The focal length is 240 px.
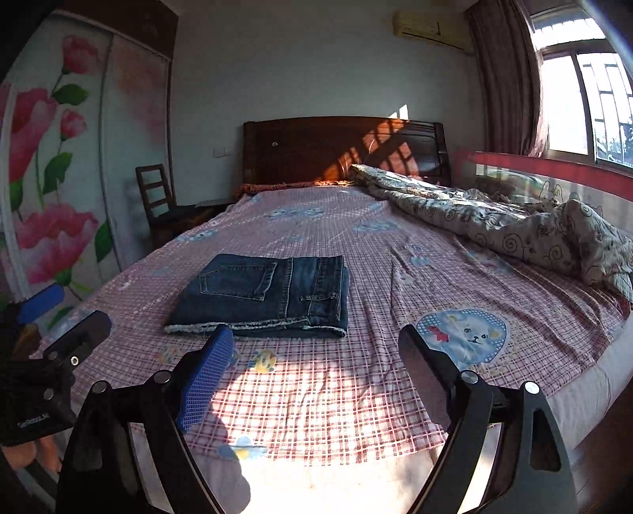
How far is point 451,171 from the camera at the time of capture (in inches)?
72.65

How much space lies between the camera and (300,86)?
1.71 metres

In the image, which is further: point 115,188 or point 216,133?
point 216,133

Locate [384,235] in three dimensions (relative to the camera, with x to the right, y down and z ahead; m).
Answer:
(0.217, -0.094, 0.755)

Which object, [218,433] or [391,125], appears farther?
[391,125]

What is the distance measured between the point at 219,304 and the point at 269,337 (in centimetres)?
9.6

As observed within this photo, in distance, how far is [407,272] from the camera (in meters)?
0.49

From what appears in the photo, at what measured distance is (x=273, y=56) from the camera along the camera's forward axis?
1.58 metres

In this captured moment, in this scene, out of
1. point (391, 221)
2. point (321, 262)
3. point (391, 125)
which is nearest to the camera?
point (321, 262)

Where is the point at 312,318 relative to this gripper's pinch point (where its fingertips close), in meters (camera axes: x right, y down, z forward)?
(-0.006, 0.037, 0.200)

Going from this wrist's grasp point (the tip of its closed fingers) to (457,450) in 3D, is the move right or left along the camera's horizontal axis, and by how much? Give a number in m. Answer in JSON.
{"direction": "right", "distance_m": 0.037}

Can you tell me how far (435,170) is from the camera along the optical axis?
1.89 metres

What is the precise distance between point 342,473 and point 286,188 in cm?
155.9

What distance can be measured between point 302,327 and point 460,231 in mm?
633

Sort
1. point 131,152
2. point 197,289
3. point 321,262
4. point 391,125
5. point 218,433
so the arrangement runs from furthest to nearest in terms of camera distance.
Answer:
point 391,125 > point 131,152 > point 321,262 > point 197,289 > point 218,433

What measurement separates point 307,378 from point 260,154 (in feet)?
6.45

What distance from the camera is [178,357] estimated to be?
0.28 metres

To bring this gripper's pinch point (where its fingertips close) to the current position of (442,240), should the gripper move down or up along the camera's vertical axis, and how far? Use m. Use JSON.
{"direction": "up", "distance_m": 0.110}

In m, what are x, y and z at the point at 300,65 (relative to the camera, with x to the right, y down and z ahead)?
(-0.141, -1.757, 1.626)

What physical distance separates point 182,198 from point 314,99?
152.3 centimetres

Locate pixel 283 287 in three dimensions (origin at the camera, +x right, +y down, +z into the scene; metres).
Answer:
(-0.053, 0.037, 0.392)

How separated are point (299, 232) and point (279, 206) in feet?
1.48

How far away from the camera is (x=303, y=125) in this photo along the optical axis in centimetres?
180.0

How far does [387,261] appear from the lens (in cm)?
55.7

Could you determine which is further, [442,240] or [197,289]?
[442,240]

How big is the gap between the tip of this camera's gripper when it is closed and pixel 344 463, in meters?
0.14

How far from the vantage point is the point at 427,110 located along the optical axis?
1.77 meters
